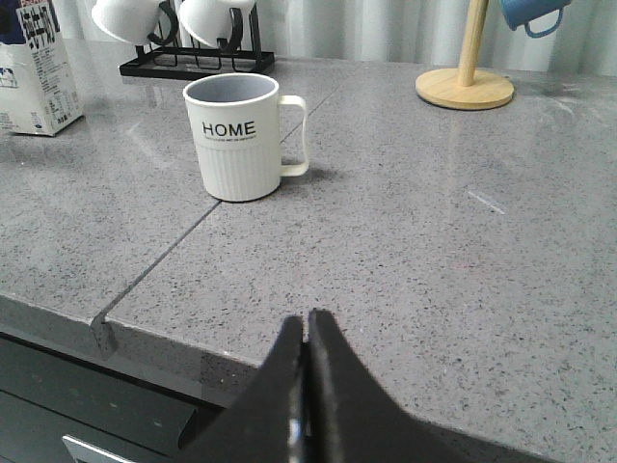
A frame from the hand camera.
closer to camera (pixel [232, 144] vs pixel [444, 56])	pixel [232, 144]
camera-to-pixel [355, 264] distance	14.2 inches
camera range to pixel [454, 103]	23.6 inches
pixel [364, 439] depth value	2.5 inches
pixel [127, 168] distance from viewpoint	19.9 inches
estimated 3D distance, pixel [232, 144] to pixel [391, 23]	19.4 inches
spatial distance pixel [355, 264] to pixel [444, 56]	21.2 inches
